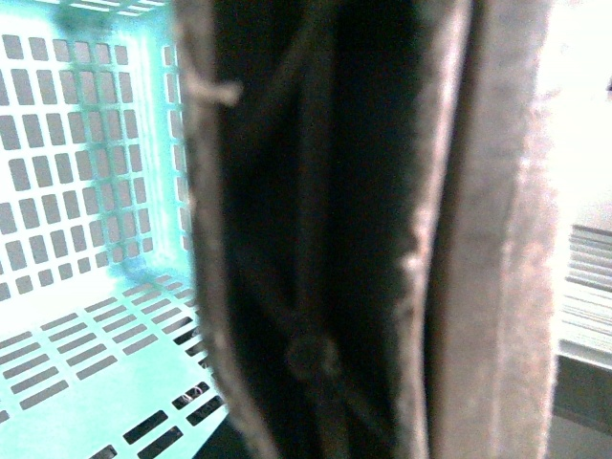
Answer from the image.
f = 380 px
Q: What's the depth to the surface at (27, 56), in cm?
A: Its depth is about 24.0 cm.
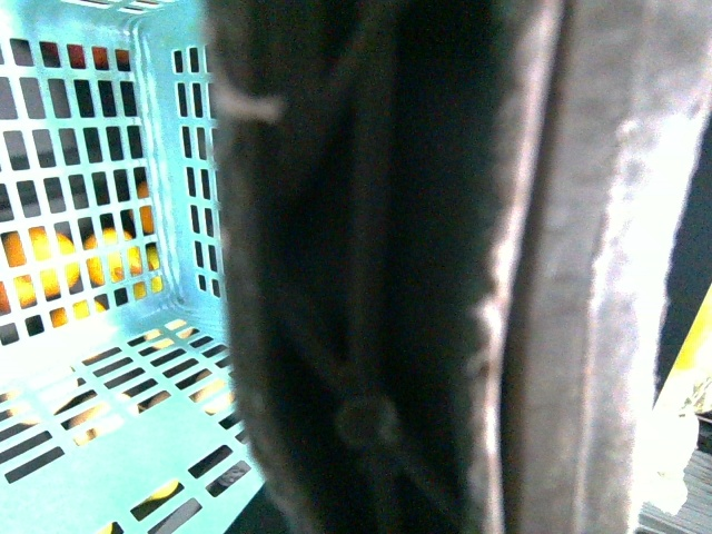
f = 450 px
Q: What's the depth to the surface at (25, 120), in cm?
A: Its depth is about 25.4 cm.
